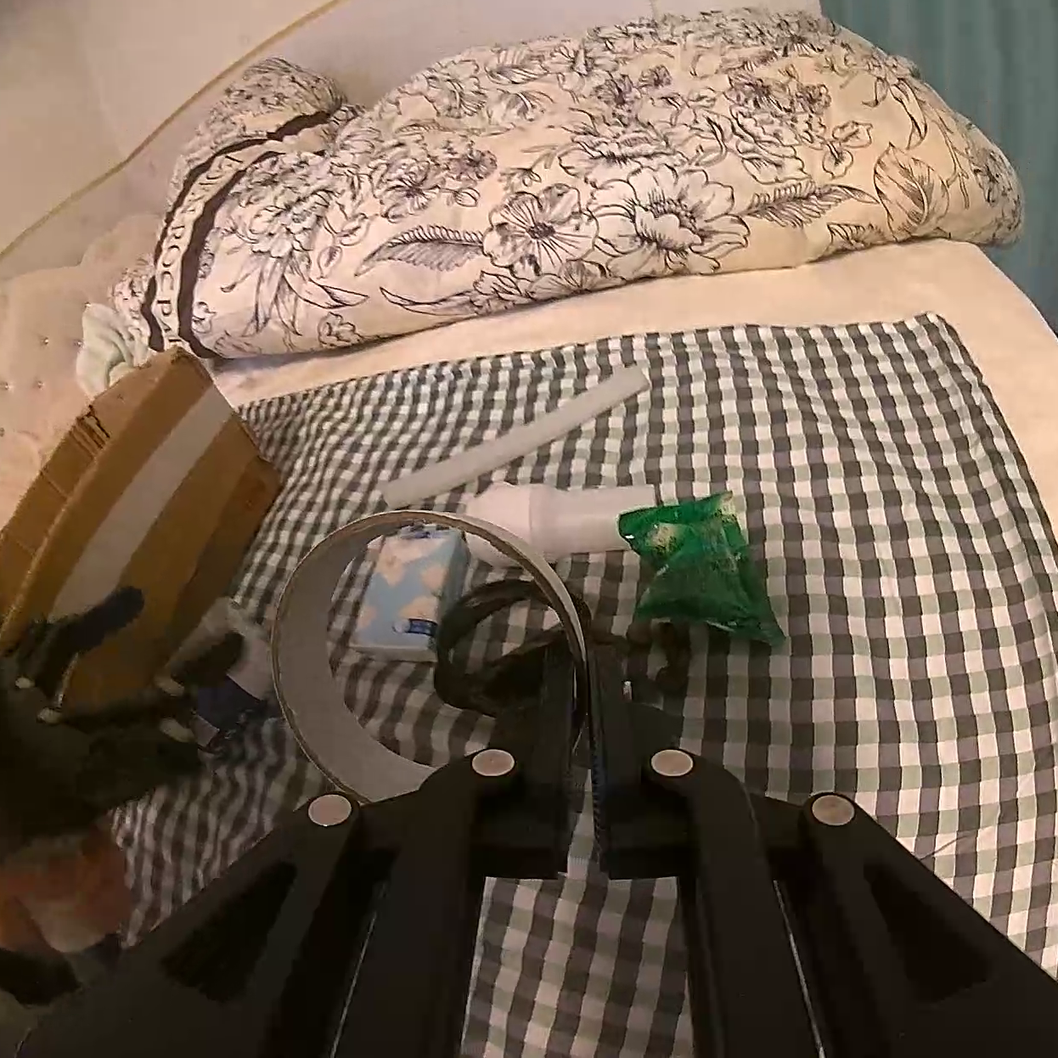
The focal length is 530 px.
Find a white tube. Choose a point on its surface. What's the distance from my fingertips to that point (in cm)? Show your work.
Where the fingertips would meet: at (582, 668), depth ~ 12.9 cm
White tube: at (486, 458), depth ~ 33.7 cm
Forward = object depth - fingertip depth = 33.7 - 12.9 = 20.8 cm
Right of the fingertips ~ -6.1 cm
Down from the fingertips ~ -8.0 cm
Total distance = sqrt(forward**2 + right**2 + down**2) = sqrt(20.8**2 + (-6.1)**2 + (-8.0)**2) = 23.1 cm
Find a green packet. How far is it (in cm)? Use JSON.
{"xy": [707, 576], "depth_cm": 22.3}
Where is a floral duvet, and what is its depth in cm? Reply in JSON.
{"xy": [707, 143], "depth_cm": 37.3}
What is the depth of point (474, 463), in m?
0.34
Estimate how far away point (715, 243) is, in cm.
40.6
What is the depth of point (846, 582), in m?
0.22
